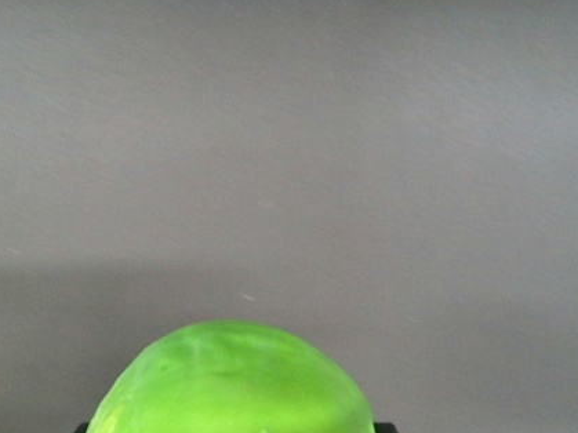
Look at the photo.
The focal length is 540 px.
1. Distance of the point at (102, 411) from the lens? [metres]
0.133m
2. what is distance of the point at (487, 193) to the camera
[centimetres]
34.6cm
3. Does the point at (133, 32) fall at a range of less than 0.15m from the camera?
no
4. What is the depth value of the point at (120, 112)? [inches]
13.5in
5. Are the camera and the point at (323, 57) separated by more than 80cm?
no
